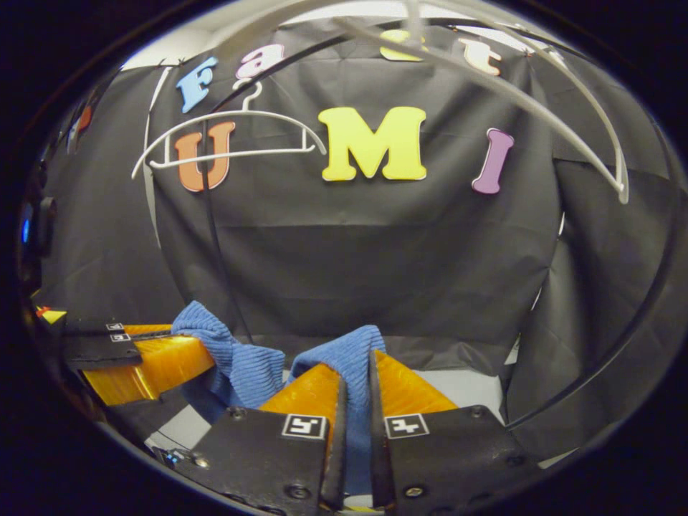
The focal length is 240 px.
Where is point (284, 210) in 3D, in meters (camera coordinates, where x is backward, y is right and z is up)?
(-0.774, -0.212, 0.191)

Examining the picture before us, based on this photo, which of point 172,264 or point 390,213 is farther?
point 172,264

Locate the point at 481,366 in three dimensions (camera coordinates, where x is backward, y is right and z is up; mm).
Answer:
(-1043, 819, -739)

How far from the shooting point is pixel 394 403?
0.075 m

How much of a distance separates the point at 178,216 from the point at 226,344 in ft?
3.033

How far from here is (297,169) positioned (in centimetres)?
70.9

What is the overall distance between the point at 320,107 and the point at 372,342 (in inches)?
31.37

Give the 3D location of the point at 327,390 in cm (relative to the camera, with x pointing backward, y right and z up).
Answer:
(-9.0, -0.9, -7.0)

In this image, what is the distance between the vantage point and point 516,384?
700mm

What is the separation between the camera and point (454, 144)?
2.044 ft

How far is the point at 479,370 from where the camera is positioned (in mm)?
1073

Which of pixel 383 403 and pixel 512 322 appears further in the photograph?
pixel 512 322

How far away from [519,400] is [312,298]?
1.146 meters

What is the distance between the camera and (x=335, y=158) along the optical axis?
2.250 feet

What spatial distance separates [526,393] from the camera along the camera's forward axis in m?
0.590

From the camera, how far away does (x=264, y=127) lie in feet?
2.116

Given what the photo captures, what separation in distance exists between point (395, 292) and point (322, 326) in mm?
381

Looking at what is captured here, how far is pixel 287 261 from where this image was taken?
0.862 metres

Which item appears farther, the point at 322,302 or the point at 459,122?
the point at 322,302

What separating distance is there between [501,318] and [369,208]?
2.749ft

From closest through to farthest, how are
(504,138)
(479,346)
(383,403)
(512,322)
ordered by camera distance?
(383,403) < (504,138) < (512,322) < (479,346)

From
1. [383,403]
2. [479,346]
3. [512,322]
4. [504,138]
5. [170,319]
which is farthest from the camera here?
[479,346]

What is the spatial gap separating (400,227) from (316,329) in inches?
25.40
